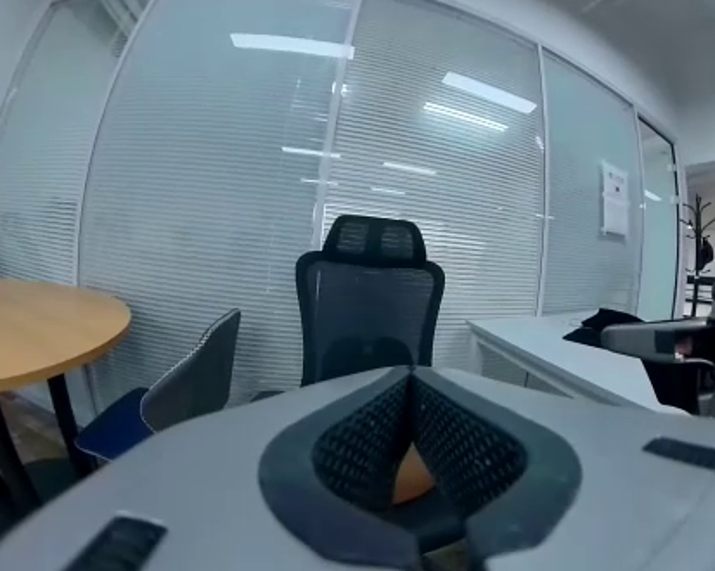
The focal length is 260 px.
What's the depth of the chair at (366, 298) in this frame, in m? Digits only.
0.930
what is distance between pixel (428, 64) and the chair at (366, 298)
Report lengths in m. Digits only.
1.120
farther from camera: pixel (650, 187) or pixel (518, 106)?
pixel (650, 187)
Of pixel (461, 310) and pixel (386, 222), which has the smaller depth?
pixel (386, 222)
